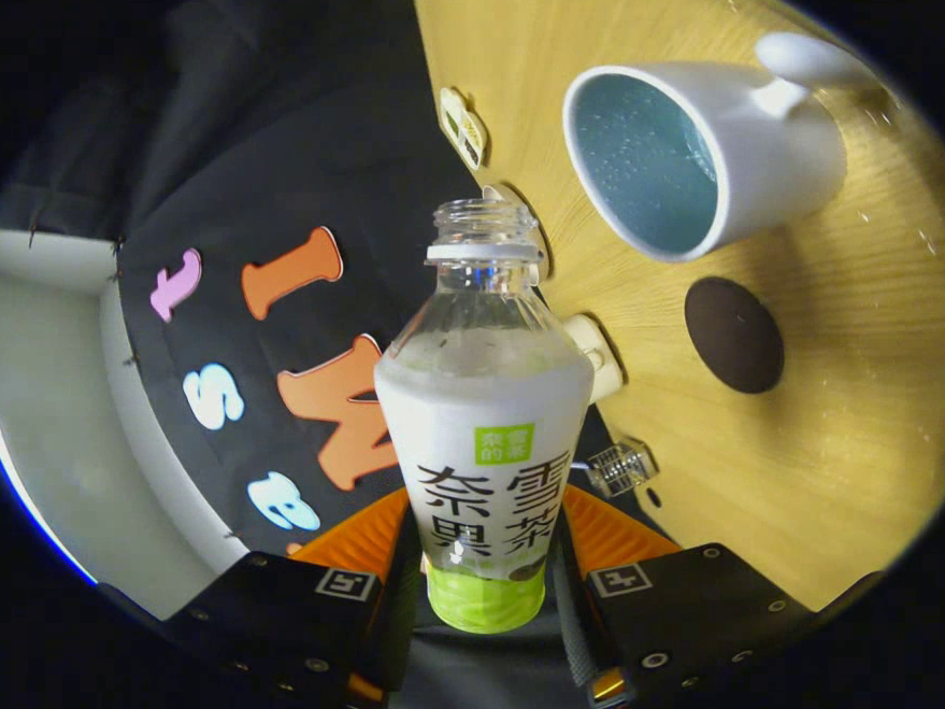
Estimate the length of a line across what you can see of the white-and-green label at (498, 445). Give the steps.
Real size ≈ 1.3 cm
Edge pixels: (474, 447), (532, 443)
Size in the image = sqrt((532 - 474)^2 + (447 - 443)^2) = 58 px
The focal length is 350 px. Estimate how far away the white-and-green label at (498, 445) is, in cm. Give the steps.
Depth = focal length * real size / size in the image = 350 * 1.3 / 58 = 7.8 cm
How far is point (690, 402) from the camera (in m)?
0.278
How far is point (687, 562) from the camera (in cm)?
6.0
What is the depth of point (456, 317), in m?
0.087
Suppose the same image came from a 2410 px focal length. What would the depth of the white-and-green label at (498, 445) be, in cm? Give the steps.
Depth = focal length * real size / size in the image = 2410 * 1.3 / 58 = 54.0 cm
